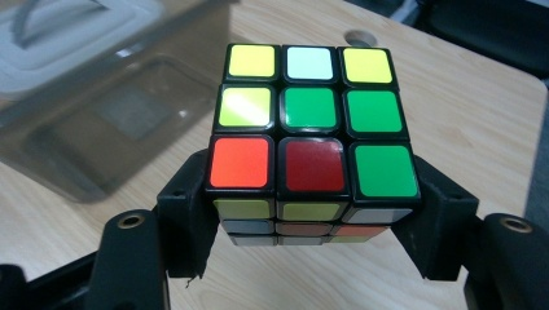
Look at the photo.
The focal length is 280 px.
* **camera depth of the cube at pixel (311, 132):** 0.081 m
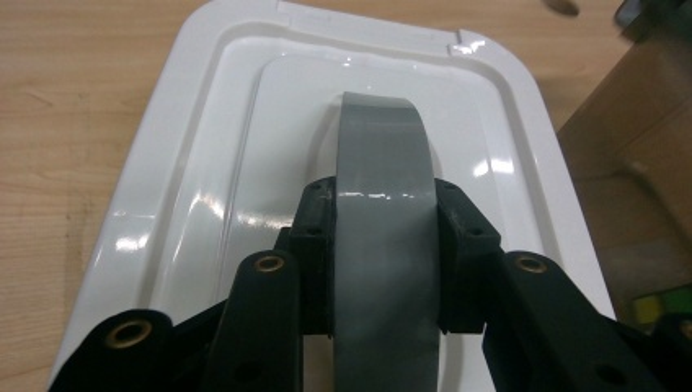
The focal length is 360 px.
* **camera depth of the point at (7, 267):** 0.169 m
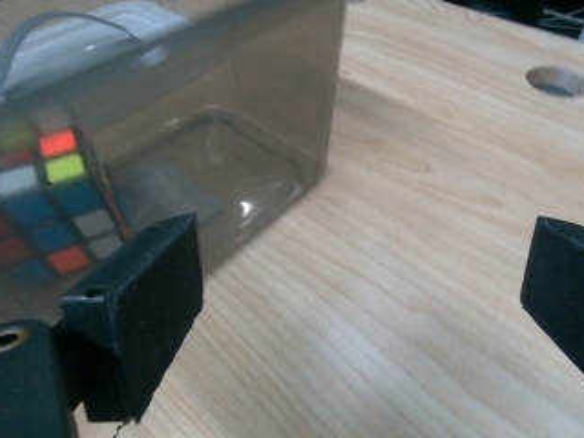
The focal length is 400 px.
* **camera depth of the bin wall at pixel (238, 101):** 0.170 m
